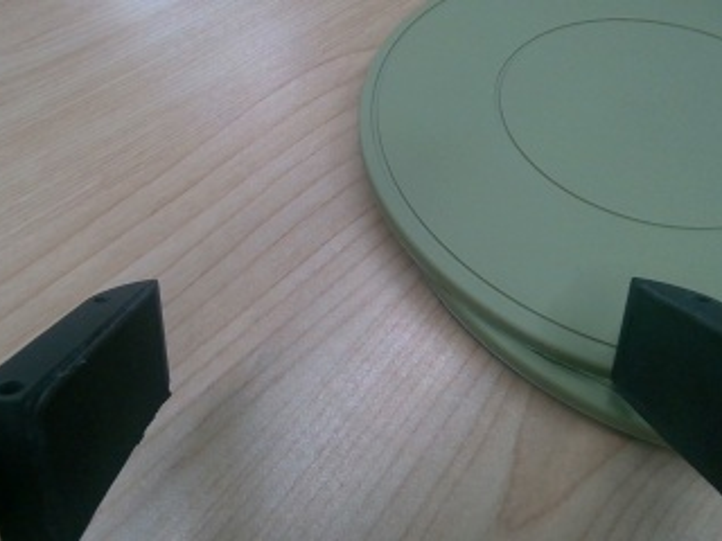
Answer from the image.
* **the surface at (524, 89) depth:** 0.142 meters
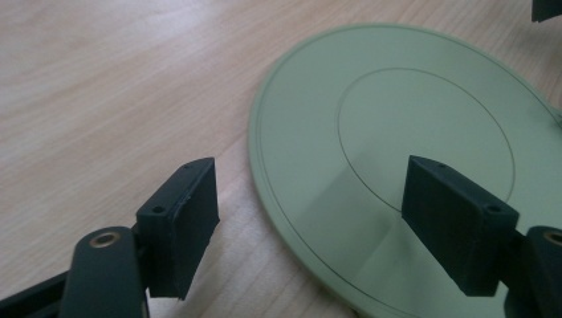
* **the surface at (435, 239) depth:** 0.081 meters
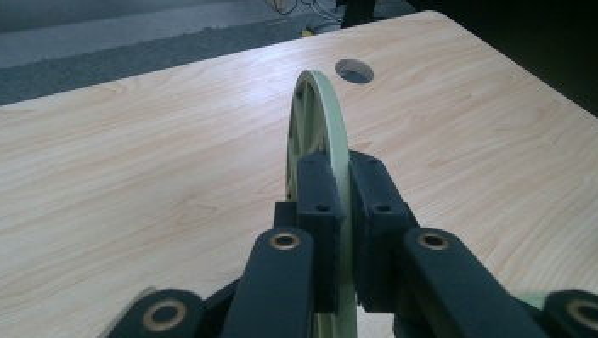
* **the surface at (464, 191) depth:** 0.353 meters
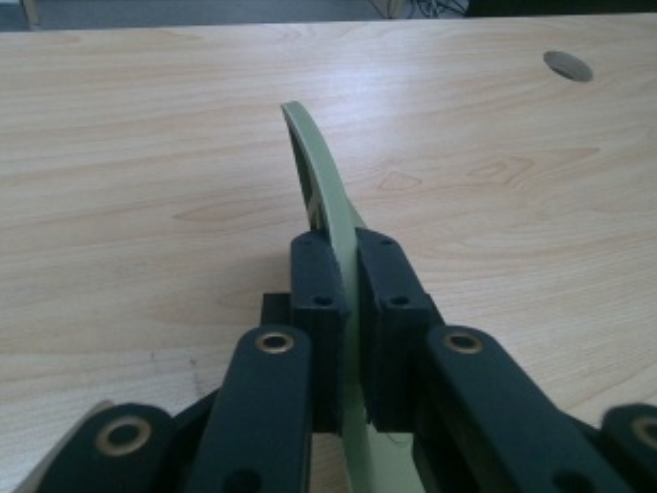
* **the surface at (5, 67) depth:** 0.277 meters
